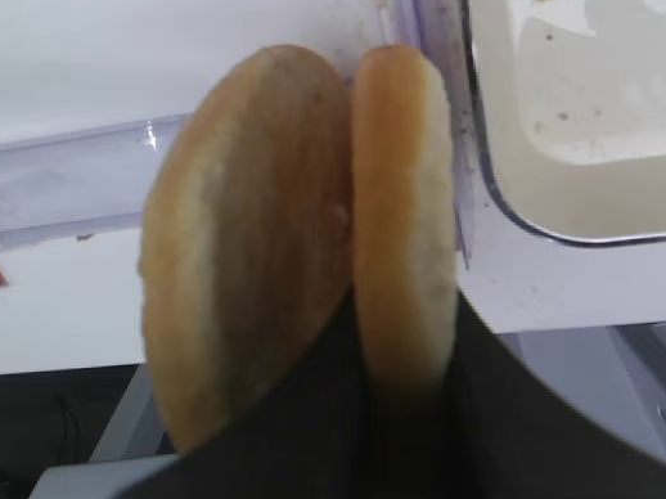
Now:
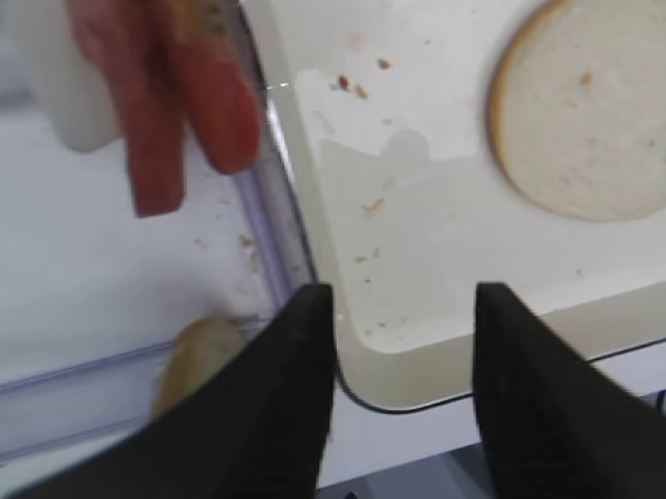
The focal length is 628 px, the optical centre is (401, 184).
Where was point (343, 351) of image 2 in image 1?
[501, 146]
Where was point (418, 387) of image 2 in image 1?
[609, 214]
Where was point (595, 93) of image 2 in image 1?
out of view
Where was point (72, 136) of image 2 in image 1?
out of view
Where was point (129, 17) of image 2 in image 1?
out of view
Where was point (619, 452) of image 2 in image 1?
on the gripper
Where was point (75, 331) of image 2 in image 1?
[151, 68]
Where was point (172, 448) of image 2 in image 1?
on the gripper
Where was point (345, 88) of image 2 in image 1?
out of view
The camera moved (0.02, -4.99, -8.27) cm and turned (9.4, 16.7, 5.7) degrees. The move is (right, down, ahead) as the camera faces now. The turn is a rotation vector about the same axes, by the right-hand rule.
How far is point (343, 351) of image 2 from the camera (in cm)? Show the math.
In image 1: (501, 146)
Lens distortion: small
With the camera's turn undone = (501, 146) rotated by (-9.4, -16.7, -5.7) degrees = (317, 249)
Disparity in y = 249 − 351 = -102 px
Pixels from centre = 249 − 184 = 65 px
Depth = (focal length × move down − pixels from centre × move ahead) ÷ disparity = (628 × (-4.99) − 65 × (-8.27)) ÷ (-102) = (-3133.72 − (-537.55)) ÷ (-102) = -2596.17 ÷ (-102) = 25.5 cm
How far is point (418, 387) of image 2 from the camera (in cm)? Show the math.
In image 1: (609, 214)
Lens distortion: small
With the camera's turn undone = (609, 214) rotated by (-9.4, -16.7, -5.7) degrees = (428, 304)
Disparity in y = 304 − 387 = -83 px
Pixels from centre = 304 − 184 = 120 px
Depth = (focal length × move down − pixels from centre × move ahead) ÷ disparity = (628 × (-4.99) − 120 × (-8.27)) ÷ (-83) = (-3133.72 − (-992.4)) ÷ (-83) = -2141.32 ÷ (-83) = 25.8 cm
